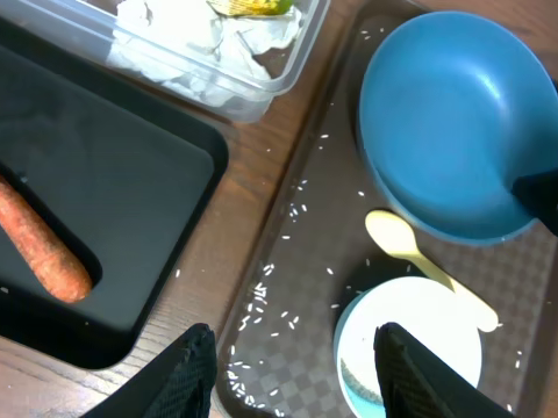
### Which is nearer to us in this shot, point (57, 192) or point (516, 22)?
Point (57, 192).

### Which is nearer to us in this shot, point (476, 296) or point (222, 92)?
Point (222, 92).

### Which is nearer to us in this shot, point (452, 382) or point (309, 344)?
Point (452, 382).

### Length of the straight line joining point (452, 382) and point (413, 79)?
About 34.7 cm.

### Distance of point (413, 79) from the lens?
About 35.7 cm.

### I'd like to know the distance between point (516, 22) and point (476, 296).
About 30.2 cm.

### What is the direct line distance between point (309, 344) and point (57, 192)?
About 23.3 cm.

